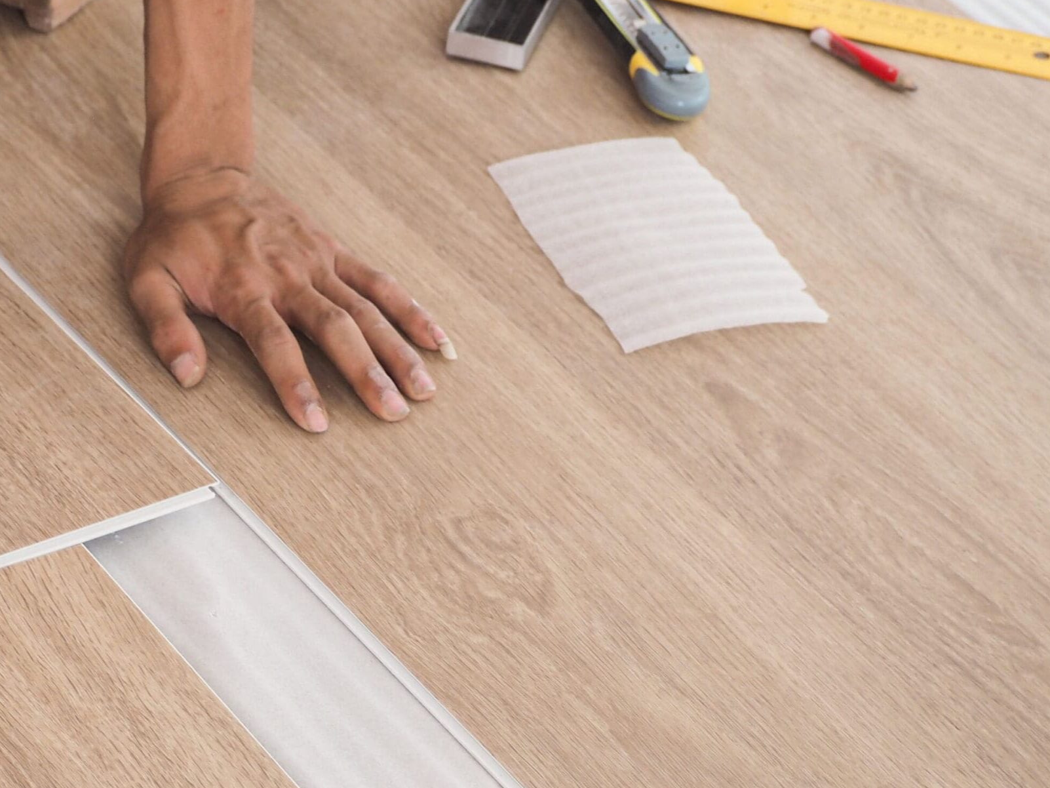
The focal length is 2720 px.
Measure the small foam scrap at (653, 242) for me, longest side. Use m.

approx. 0.18 m

